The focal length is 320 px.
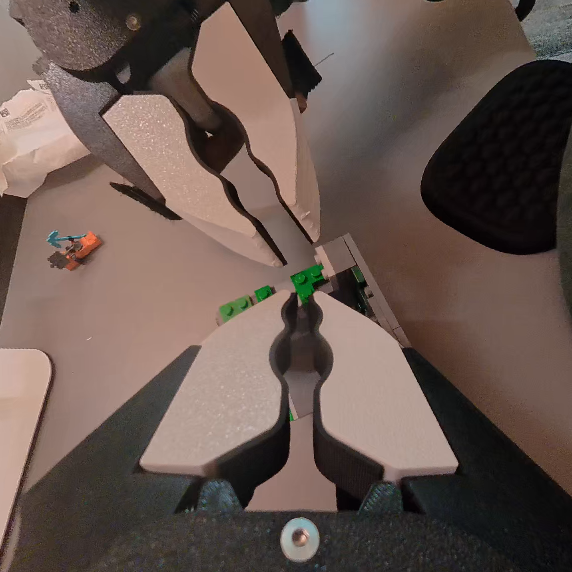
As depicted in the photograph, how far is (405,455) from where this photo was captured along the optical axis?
61mm

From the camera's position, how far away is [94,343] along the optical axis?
1.020ft

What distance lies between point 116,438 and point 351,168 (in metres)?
0.309

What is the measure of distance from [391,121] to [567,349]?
0.844 feet

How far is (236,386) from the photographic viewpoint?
79 mm

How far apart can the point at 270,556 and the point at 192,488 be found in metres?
0.021

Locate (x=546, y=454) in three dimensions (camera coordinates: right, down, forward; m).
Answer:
(0.172, 0.112, 0.190)

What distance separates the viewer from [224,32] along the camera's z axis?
13.5 cm

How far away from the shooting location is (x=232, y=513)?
49mm

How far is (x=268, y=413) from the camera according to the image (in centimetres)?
7.2

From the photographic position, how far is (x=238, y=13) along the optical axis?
13.4cm

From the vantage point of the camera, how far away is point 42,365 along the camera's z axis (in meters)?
0.311

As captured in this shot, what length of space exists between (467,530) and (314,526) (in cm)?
2.6

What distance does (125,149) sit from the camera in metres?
0.144

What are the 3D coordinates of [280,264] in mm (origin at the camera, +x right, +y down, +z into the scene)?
(-2, -8, 150)

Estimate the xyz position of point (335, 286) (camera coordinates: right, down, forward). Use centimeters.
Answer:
(2.2, 0.2, 14.2)
